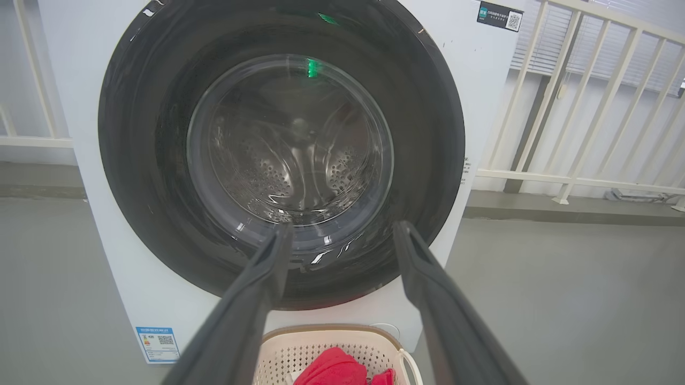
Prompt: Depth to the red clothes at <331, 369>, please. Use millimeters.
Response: around 502 millimeters

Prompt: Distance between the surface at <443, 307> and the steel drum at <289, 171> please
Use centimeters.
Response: around 41.9 centimeters

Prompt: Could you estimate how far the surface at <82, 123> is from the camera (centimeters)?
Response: around 33.7 centimeters

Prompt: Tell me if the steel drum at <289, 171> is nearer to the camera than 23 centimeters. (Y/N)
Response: N

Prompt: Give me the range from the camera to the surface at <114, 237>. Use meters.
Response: around 0.414 meters

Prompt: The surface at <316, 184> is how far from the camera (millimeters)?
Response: around 467 millimeters

